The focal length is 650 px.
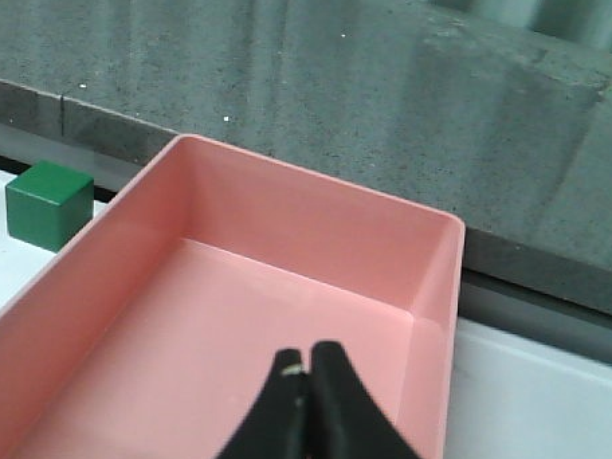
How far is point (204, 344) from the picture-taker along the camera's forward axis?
0.477m

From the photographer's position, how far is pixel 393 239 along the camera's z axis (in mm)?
516

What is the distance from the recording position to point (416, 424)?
1.277ft

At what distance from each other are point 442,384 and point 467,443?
4.58 inches

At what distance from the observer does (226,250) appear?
1.861ft

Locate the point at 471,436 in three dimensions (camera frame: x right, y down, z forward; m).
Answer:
(0.115, 0.144, 0.460)

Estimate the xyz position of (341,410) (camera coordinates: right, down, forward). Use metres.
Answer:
(0.005, 0.024, 0.090)

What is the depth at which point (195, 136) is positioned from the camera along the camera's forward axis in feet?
1.693

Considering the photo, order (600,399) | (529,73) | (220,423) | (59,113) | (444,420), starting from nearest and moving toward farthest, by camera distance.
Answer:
1. (444,420)
2. (220,423)
3. (600,399)
4. (59,113)
5. (529,73)

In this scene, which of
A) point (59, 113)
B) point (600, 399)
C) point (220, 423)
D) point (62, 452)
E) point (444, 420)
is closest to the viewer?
point (444, 420)

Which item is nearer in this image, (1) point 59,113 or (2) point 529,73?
(1) point 59,113

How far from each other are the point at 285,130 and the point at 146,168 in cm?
15.3

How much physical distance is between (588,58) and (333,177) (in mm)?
588

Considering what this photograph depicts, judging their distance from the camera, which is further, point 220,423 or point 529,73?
point 529,73

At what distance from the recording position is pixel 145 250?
1.643 ft

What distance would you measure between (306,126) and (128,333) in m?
0.244

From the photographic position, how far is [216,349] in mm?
474

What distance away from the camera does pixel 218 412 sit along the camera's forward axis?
431mm

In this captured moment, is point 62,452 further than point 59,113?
No

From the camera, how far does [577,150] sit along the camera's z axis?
665mm

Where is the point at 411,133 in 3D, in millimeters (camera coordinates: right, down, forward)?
(101, -92, 628)

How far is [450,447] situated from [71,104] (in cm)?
39.7

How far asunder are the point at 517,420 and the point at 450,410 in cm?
5.0
